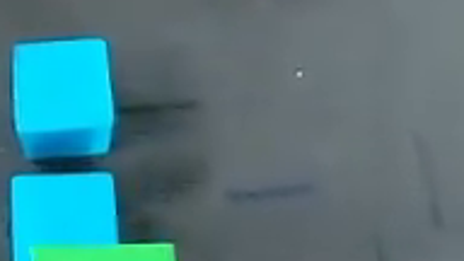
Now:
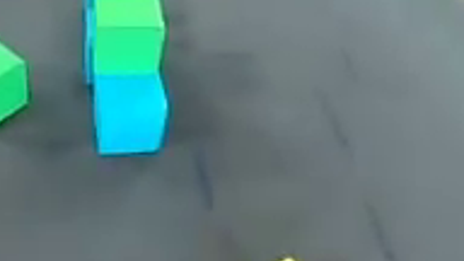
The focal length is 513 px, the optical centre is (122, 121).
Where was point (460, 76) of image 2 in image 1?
out of view
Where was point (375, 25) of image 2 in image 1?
out of view
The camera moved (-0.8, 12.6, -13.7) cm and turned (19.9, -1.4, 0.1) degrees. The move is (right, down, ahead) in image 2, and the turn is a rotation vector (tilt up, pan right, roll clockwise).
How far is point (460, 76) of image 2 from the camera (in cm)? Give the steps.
Same point in image 1: out of view, so can't triangulate
Estimated depth ≈ 30.1 cm
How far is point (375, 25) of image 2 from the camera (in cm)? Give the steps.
Same point in image 1: out of view, so can't triangulate
Estimated depth ≈ 33.1 cm
